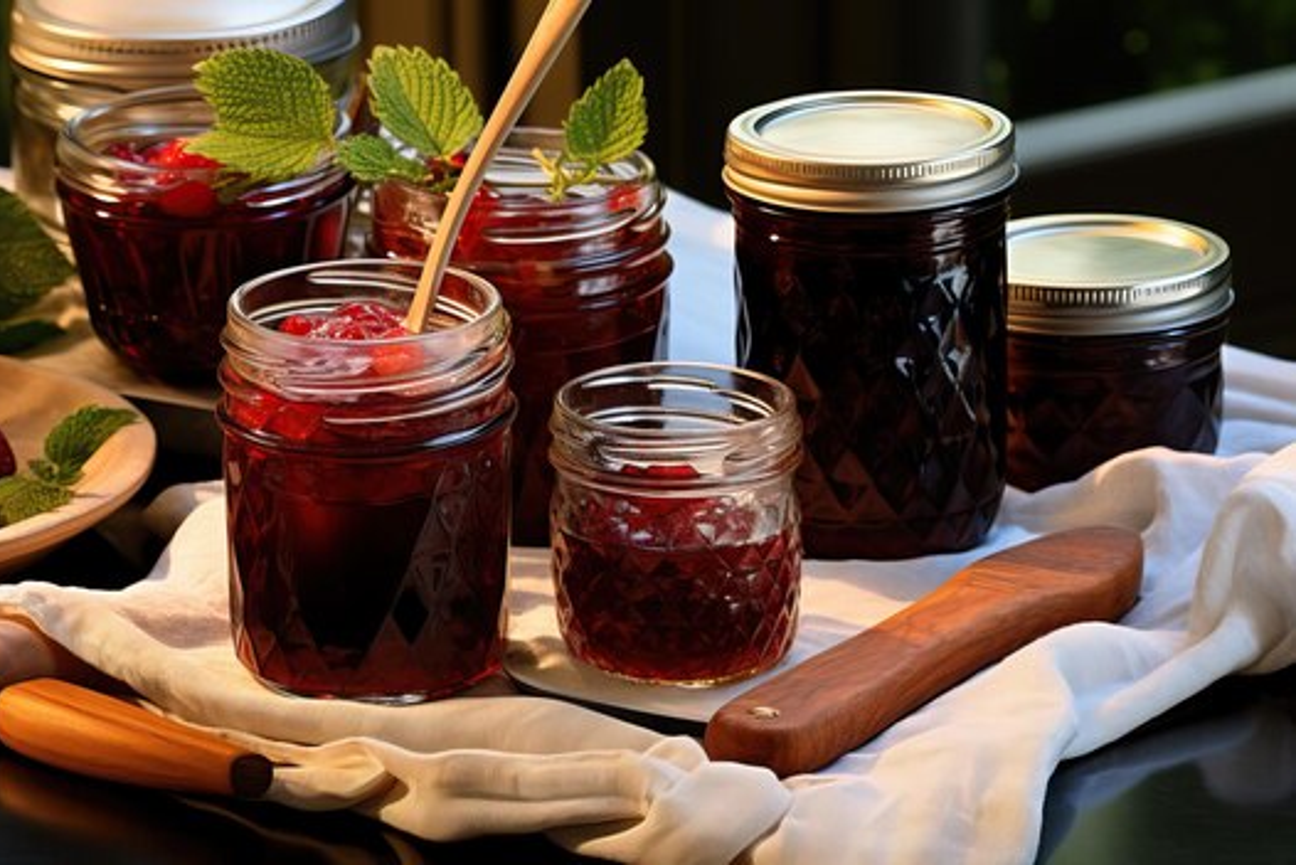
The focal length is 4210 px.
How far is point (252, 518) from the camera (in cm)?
103.3
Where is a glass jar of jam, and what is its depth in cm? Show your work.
Position in the image: (878, 309)
Endpoints: (853, 92), (907, 555)
Size in the image = sqrt((907 - 853)**2 + (555 - 92)**2) = 466 px
Real size ~ 12.2 cm
Distance from the camera = focal length * real size / size in the image = 4210 * 12.2 / 466 = 110.2 cm
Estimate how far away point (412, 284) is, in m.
1.068
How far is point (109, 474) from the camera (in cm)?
113.2
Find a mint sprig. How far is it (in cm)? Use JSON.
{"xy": [55, 464], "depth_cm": 113.8}
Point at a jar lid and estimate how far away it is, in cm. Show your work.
Position in the image: (870, 151)
Endpoints: (725, 154), (1011, 151)
Size in the image = sqrt((1011 - 725)**2 + (154 - 151)**2) = 286 px
Real size ~ 7.4 cm
Distance from the camera = focal length * real size / size in the image = 4210 * 7.4 / 286 = 108.9 cm
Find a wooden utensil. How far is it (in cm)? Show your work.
Position in the image: (927, 646)
Endpoints: (710, 755), (1139, 538)
Size in the image = sqrt((1139 - 710)**2 + (755 - 538)**2) = 481 px
Real size ~ 11.8 cm
Distance from the camera = focal length * real size / size in the image = 4210 * 11.8 / 481 = 103.3 cm
